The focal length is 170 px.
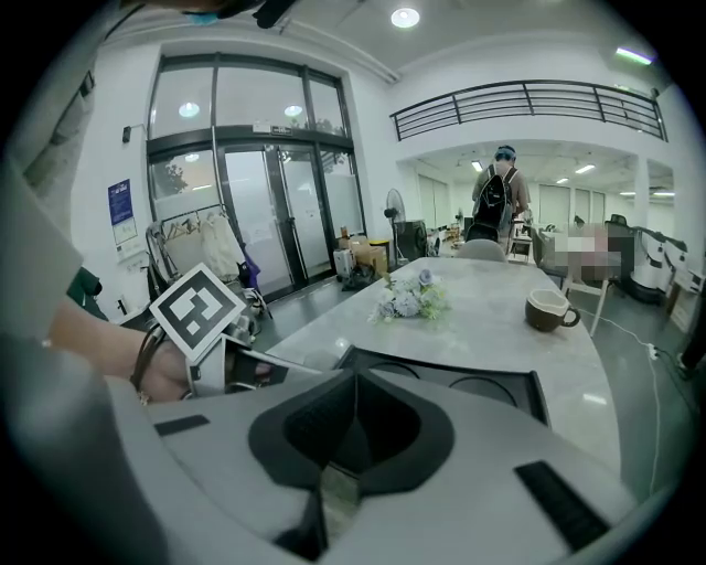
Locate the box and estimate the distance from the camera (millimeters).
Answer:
(473, 390), 143 millimeters

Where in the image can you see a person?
[502,194]

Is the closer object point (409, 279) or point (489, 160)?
point (409, 279)

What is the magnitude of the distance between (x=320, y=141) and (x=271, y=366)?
3.47m

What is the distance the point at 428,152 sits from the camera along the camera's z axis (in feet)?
9.37

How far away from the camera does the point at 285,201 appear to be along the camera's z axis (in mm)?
2302

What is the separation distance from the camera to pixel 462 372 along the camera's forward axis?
0.543 ft

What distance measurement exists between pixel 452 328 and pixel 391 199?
2.77 m

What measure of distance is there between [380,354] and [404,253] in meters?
3.32

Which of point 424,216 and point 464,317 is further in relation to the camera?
point 424,216

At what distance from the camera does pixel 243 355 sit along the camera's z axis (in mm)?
121

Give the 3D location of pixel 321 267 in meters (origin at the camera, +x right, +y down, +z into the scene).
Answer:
(-0.637, -0.365, 3.006)

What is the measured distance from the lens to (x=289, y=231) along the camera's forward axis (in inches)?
96.75

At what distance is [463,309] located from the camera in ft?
1.28

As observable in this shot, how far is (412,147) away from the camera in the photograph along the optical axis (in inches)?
117.46

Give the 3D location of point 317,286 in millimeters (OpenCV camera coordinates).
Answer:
(-681, -19, 2856)

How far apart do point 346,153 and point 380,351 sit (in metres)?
3.80

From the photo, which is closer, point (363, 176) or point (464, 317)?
point (464, 317)

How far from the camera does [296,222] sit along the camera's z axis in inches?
98.22
